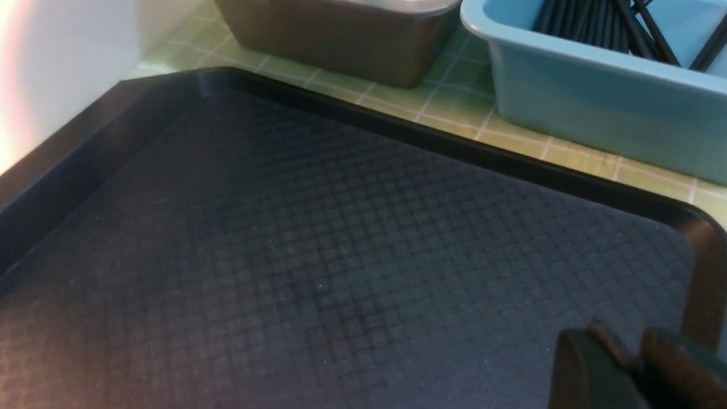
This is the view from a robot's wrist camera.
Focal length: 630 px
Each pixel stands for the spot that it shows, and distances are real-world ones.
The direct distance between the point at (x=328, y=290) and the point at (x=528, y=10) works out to 0.257 m.
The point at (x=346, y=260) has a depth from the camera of 0.364 m.
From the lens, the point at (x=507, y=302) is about 0.334 m away.
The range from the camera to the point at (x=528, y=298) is 0.334 m.
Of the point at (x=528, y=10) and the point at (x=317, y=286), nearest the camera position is the point at (x=317, y=286).
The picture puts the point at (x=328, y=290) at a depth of 0.351 m.
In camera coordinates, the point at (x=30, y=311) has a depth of 0.351 m.
